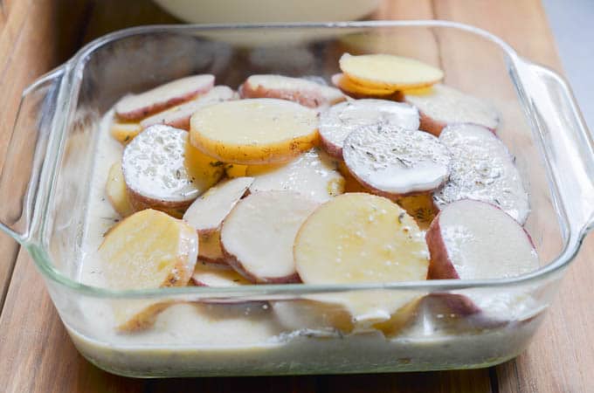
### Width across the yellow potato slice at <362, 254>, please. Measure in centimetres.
5.7 cm

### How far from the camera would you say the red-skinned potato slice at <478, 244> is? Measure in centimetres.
49.3 cm

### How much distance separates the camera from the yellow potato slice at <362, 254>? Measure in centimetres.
48.1 cm

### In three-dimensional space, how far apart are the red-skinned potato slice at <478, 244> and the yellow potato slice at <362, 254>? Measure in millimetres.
53 mm

